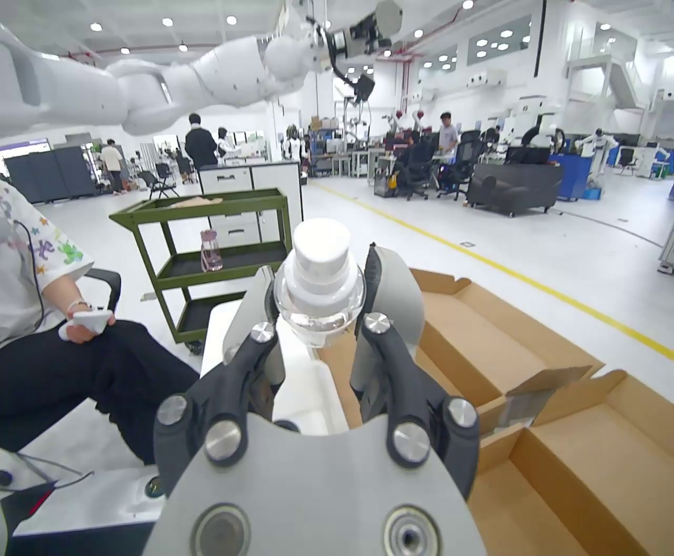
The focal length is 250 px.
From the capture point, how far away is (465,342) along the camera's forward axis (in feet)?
1.379

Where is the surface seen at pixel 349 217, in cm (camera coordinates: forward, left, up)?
(340.1, -27.9, 68.2)

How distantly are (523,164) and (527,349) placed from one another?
10.450ft

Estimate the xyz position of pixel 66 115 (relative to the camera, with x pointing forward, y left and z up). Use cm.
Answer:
(34.6, 39.5, 23.2)

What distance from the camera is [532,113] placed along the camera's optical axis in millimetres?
2707

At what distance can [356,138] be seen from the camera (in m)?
5.430

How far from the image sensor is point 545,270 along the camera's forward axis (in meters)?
1.805

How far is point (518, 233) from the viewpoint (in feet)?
8.122

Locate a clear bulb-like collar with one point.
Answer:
[320, 247]

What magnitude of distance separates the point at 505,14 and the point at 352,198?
472.5 centimetres

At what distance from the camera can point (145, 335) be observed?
0.612 metres

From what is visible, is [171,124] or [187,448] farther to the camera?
[171,124]

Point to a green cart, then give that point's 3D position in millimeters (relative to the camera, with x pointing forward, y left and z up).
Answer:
[209,262], at (1315, 624, 28)

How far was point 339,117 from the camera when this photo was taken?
18.801ft

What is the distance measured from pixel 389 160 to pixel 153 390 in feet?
14.359

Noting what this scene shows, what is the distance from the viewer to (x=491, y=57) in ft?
15.403

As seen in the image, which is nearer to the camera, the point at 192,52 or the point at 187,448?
the point at 187,448

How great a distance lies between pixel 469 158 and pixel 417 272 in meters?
4.179

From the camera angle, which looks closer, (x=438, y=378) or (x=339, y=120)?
(x=438, y=378)
